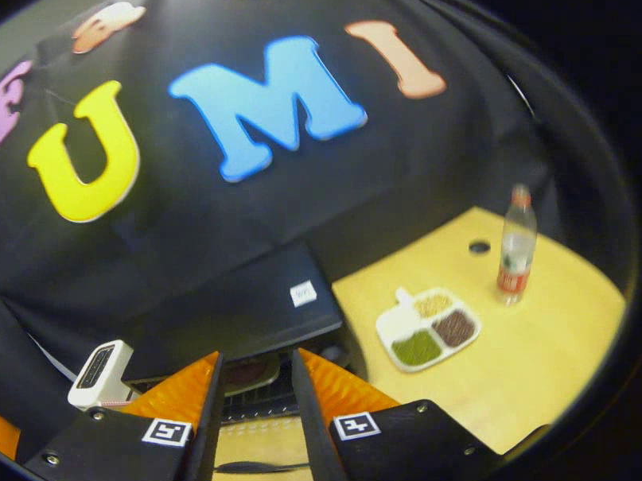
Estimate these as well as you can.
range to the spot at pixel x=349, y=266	60.0 cm
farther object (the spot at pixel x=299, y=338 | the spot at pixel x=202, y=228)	the spot at pixel x=202, y=228
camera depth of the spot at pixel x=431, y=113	49.1 cm
